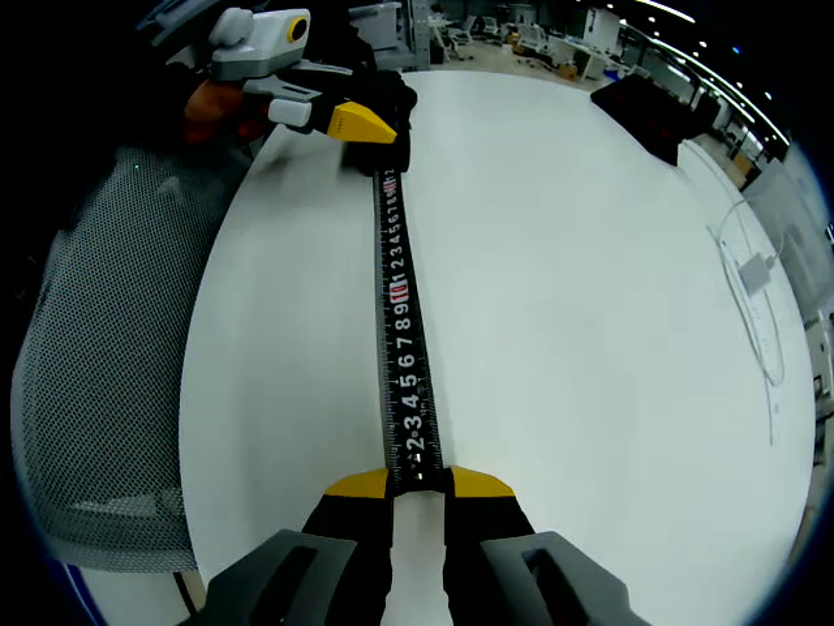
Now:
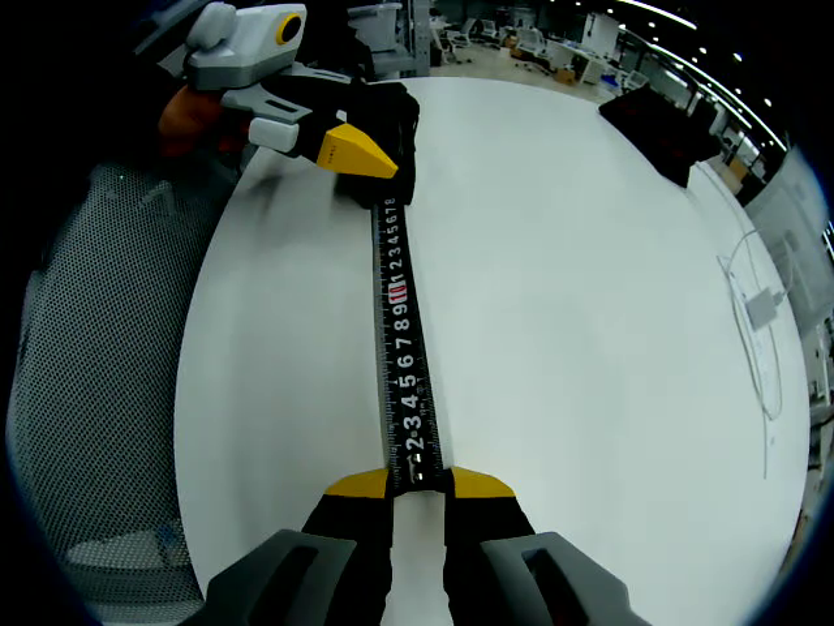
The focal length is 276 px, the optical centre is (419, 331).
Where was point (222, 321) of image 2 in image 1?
[233, 278]
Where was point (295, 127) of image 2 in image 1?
[308, 105]
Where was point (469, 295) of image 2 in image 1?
[458, 247]
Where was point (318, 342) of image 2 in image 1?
[320, 288]
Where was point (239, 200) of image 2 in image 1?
[251, 180]
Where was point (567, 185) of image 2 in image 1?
[554, 162]
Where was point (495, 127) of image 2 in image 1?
[489, 114]
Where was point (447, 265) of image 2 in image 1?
[439, 224]
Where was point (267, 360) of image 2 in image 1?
[272, 307]
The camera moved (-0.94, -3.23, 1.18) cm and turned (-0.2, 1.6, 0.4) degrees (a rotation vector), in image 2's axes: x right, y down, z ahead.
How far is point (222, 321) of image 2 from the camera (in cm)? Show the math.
Same point in image 1: (233, 278)
Lens distortion: too large to triangulate
Estimated depth ≈ 15.3 cm
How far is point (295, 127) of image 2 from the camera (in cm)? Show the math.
Same point in image 1: (308, 105)
Lens distortion: too large to triangulate
Estimated depth ≈ 12.1 cm
